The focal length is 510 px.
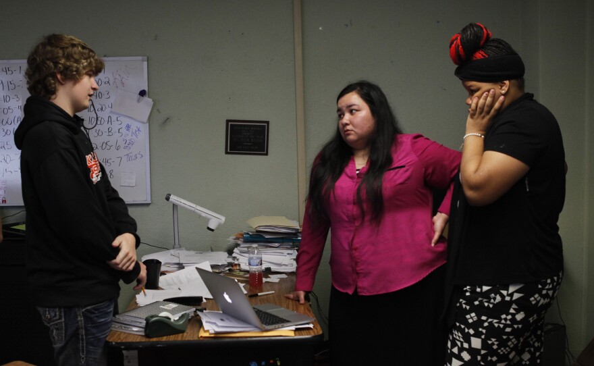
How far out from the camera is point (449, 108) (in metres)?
3.03

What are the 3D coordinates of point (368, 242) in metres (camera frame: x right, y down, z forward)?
(0.26, 0.22, 1.86)

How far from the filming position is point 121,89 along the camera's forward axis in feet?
9.57

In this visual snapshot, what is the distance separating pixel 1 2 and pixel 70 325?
88.9 inches

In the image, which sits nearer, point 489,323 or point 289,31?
point 489,323

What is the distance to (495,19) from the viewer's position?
9.88 ft

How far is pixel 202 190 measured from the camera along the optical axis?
299cm

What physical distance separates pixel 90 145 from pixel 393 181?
1.07m

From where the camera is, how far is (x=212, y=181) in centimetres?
299

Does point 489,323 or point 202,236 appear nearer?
point 489,323

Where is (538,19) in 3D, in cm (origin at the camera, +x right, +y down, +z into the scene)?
(132, -89, 276)

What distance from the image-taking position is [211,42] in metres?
2.96

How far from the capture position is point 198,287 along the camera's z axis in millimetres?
2074

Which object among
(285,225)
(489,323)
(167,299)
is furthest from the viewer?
(285,225)

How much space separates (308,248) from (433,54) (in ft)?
5.21

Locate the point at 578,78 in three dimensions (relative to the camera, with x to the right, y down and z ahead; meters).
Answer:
(1.51, -0.56, 2.72)

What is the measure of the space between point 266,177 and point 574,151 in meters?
1.70

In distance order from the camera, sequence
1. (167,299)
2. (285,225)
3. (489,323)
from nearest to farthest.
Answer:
(489,323)
(167,299)
(285,225)

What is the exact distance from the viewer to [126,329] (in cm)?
158

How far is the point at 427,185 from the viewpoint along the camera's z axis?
77.1 inches

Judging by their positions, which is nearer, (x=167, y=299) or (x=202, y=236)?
(x=167, y=299)

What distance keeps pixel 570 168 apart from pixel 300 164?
147 cm

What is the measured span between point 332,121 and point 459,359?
6.03ft
